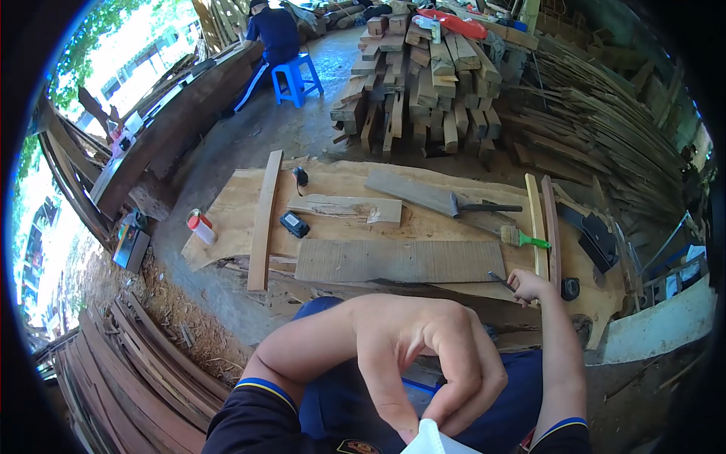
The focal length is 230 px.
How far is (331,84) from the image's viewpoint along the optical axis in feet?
6.277

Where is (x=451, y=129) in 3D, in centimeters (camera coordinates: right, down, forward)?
(46.2, -58.0, 112.8)

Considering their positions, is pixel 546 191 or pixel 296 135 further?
pixel 296 135

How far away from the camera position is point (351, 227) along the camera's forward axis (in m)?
0.710

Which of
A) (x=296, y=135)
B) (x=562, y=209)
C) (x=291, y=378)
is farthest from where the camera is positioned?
(x=296, y=135)

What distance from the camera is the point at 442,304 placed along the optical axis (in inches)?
5.33

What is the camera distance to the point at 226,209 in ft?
2.575

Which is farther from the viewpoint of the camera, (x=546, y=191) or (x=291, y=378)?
(x=546, y=191)

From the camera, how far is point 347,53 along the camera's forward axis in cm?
233.2

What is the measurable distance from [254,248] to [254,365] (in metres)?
0.451

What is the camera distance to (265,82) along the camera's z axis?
5.245ft

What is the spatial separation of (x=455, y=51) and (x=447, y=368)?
4.731 ft

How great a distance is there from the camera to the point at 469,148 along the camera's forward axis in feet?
4.180

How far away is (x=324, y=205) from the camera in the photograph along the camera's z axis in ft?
2.406

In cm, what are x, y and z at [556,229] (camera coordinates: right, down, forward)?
(66.2, -1.8, 61.3)

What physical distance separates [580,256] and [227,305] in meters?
1.662

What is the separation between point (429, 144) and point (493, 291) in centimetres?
105.5

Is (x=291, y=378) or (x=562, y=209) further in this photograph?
(x=562, y=209)

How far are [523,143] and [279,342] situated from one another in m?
1.847

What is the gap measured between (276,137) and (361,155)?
2.469ft

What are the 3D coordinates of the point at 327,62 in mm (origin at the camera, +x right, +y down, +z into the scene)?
(-483, -2079, 2219)

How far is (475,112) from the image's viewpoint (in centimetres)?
114.2

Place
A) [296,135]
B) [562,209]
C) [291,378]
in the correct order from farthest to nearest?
[296,135]
[562,209]
[291,378]
